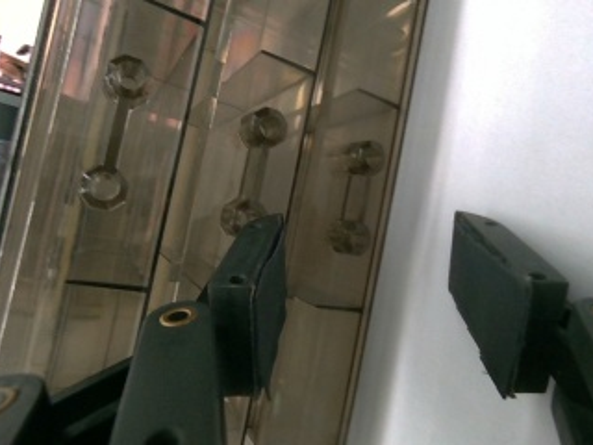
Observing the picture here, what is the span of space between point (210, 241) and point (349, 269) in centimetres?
4.6

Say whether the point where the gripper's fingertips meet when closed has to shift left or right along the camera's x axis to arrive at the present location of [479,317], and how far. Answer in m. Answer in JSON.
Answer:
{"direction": "right", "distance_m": 0.018}

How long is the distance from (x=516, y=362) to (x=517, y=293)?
12mm

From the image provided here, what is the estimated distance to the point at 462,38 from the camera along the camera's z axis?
122 millimetres

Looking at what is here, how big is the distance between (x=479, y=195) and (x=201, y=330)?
0.267ft

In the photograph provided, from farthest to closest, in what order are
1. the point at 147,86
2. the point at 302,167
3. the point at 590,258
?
the point at 302,167 > the point at 147,86 > the point at 590,258

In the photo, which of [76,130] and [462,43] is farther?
[462,43]

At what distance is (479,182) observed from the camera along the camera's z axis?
10.7 centimetres

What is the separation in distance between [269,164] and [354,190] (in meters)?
0.031

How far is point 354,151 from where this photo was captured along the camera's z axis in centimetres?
12.9

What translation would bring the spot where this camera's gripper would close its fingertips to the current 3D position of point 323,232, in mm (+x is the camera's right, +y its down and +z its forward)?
(-10, -4, 14)

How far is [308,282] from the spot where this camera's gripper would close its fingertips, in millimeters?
23

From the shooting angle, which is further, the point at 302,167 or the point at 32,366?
the point at 302,167

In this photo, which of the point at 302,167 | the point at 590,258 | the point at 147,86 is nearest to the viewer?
the point at 590,258

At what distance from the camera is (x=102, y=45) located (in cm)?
9.7

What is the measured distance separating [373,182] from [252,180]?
0.042 meters

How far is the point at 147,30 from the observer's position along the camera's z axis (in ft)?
0.333

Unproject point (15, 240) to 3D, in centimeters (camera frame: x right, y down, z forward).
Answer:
(-6.1, 0.4, 9.3)

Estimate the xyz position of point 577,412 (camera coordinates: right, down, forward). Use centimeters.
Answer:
(4.2, 2.9, 5.7)

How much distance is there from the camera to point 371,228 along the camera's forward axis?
5.25 inches

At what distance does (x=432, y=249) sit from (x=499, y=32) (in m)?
0.065

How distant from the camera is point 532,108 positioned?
0.097m

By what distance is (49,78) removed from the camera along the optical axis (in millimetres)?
93

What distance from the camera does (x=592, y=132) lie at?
0.272 feet

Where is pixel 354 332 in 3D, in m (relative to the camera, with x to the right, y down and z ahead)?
(0.020, 0.037, 0.133)

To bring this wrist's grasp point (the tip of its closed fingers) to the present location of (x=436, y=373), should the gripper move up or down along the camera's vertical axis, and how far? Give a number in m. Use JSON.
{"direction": "down", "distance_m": 0.034}

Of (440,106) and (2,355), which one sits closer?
(2,355)
